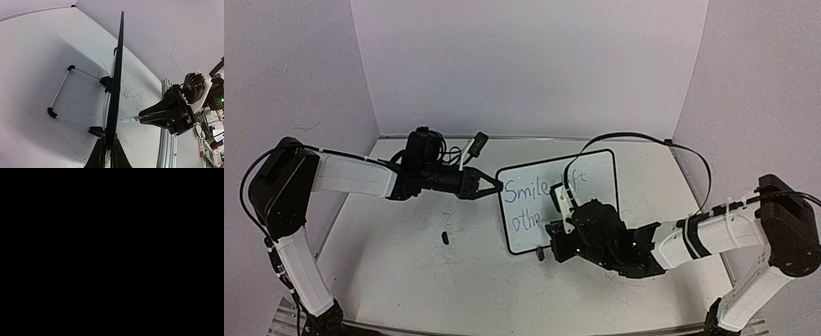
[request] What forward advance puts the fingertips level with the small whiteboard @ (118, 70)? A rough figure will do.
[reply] Depth-wise, along the approach, the small whiteboard @ (118, 70) lies in front of the fingers by 3 centimetres.
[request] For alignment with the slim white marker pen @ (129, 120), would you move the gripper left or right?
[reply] Relative to the gripper, the slim white marker pen @ (129, 120) is on the right.
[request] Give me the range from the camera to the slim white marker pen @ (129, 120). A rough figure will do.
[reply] The depth at the slim white marker pen @ (129, 120) is 21 centimetres.
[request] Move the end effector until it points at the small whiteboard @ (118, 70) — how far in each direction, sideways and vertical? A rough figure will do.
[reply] For the TCP to aim directly at the small whiteboard @ (118, 70), the required in-plane correction is 1 centimetre to the right and 5 centimetres up.
